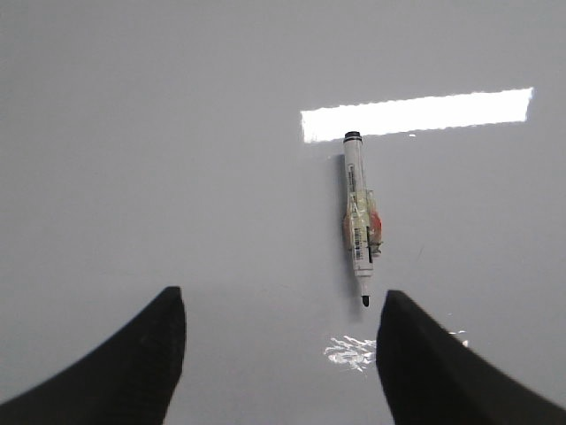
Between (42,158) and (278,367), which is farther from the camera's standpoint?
(42,158)

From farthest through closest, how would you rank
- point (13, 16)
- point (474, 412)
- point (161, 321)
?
point (13, 16) > point (161, 321) > point (474, 412)

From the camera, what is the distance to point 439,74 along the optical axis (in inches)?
15.29

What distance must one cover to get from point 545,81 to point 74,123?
412 mm

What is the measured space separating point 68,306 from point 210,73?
0.227 meters

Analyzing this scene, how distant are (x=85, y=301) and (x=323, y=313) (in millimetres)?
185

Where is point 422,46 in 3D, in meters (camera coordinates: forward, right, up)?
(0.396, 0.125, 0.134)

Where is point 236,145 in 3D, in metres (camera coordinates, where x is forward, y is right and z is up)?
(0.376, -0.041, 0.042)

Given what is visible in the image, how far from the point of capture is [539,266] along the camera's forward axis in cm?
34.4

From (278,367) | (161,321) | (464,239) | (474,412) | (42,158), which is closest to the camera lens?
(474,412)

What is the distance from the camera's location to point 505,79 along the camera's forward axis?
1.265 ft

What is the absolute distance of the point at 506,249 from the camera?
0.348m

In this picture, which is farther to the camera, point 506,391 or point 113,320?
point 113,320

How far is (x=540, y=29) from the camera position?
39.7 centimetres

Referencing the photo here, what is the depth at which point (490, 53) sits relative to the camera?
0.392 meters

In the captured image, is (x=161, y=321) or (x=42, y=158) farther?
(x=42, y=158)

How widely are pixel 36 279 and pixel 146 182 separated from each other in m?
0.112

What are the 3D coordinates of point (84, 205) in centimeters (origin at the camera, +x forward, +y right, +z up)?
(36.4, -16.5, -0.9)

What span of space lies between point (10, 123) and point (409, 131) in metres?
0.347

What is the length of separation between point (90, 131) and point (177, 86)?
0.084m

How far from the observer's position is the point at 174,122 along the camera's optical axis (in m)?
0.382

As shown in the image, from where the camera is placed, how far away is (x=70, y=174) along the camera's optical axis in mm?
371

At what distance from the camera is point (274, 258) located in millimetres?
349
